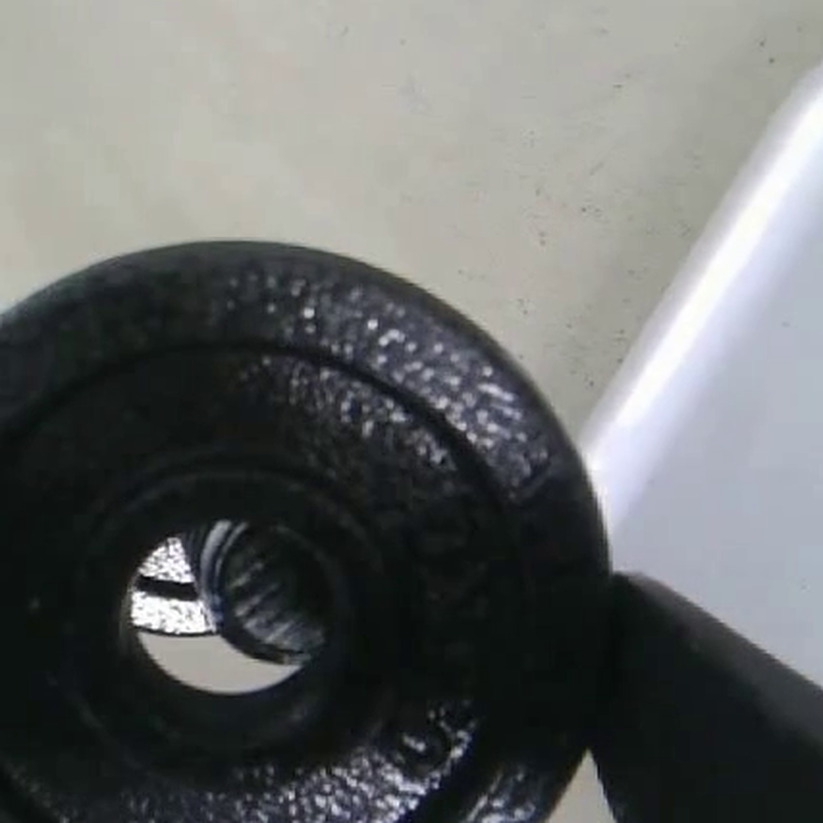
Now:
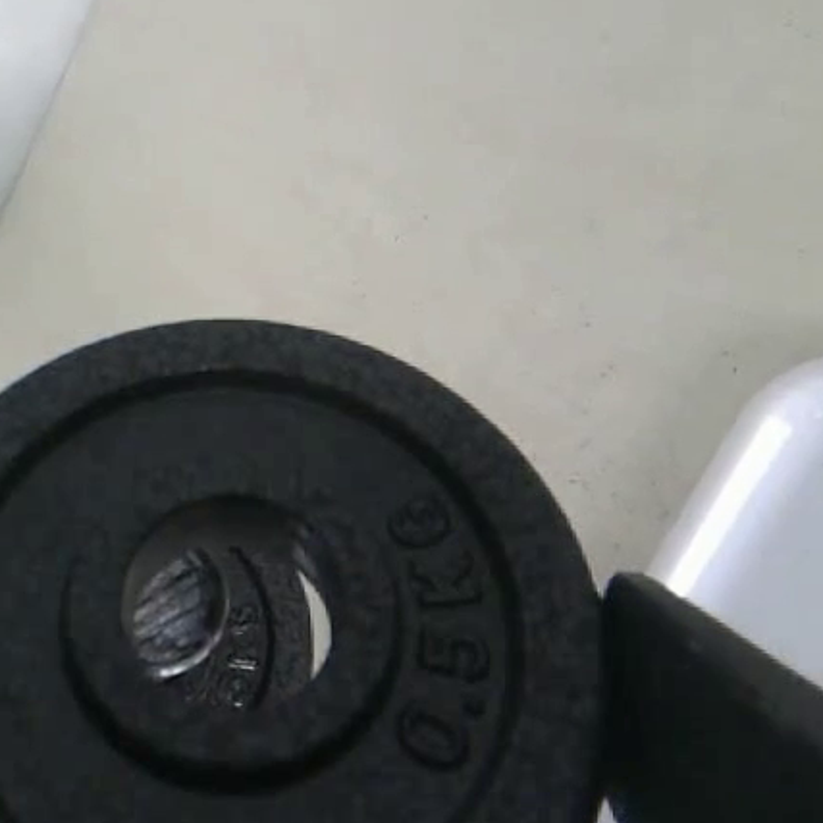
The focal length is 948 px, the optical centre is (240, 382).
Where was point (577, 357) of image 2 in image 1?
[589, 71]
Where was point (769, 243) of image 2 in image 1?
out of view
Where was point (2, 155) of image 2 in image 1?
out of view
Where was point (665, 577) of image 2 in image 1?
[688, 299]
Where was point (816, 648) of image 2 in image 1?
out of view
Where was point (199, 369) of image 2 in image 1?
moved
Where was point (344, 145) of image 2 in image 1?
out of view
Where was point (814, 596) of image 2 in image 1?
out of view
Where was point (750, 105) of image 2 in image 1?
out of view
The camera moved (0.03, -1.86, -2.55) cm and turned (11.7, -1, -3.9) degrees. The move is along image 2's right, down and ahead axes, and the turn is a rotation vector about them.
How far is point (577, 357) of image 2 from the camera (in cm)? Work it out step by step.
In image 1: (589, 71)
Lens distortion: small
Without the rotation = (589, 71) rotated by (-11.7, 1, 3.9) degrees = (606, 297)
Parallax in y = 297 − 357 = -60 px
Pixels from centre = 297 − 382 = -85 px
Depth = (focal length × move down − pixels from centre × move ahead) ÷ parallax = (948 × (-1.86) − (-85) × (-2.55)) ÷ (-60) = (-1763.28 − 216.75) ÷ (-60) = -1980.03 ÷ (-60) = 33.0 cm
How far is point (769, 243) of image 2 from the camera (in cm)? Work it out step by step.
In image 1: out of view, so can't triangulate
Depth by eye ≈ 29.5 cm
